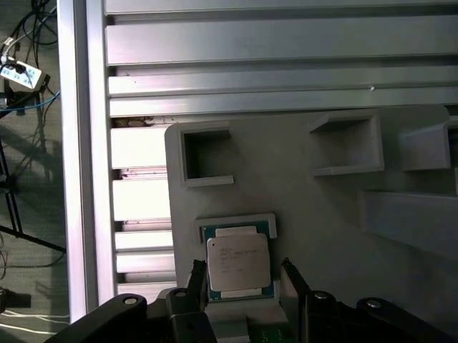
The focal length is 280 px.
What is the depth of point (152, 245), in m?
0.22
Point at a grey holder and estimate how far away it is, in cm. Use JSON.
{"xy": [348, 137], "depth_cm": 20.5}
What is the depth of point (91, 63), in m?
0.22
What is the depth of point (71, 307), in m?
0.21
